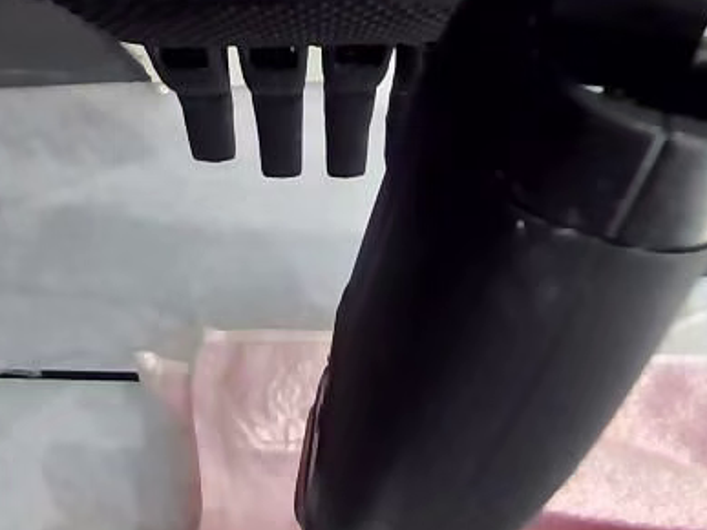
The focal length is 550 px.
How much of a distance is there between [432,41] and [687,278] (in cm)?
4.9

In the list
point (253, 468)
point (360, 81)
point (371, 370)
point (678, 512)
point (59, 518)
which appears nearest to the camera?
point (371, 370)

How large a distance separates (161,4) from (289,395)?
0.28m

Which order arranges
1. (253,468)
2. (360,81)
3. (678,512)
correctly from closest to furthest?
(360,81), (678,512), (253,468)

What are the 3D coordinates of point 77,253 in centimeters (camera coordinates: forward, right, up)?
(42.2, -20.8, 0.9)

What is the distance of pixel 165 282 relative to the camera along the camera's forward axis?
0.41 meters

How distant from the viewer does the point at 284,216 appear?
404 mm

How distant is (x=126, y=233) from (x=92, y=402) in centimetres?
12.3

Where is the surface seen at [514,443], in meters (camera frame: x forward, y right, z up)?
(0.061, 0.017, -0.019)

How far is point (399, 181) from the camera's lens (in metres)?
0.06

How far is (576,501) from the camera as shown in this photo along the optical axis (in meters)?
0.28

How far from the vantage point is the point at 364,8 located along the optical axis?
0.07m

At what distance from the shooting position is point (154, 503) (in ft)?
1.26

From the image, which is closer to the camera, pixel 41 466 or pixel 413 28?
pixel 413 28

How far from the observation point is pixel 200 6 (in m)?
0.07

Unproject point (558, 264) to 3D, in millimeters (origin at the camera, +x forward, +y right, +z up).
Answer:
(50, 19, 0)

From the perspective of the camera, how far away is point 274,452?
1.074 feet

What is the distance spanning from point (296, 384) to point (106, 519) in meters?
0.18

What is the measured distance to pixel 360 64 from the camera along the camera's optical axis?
4.58 inches

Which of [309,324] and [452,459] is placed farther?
[309,324]

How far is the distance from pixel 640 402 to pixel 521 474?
10.65 inches

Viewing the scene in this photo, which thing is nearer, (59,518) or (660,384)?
(660,384)
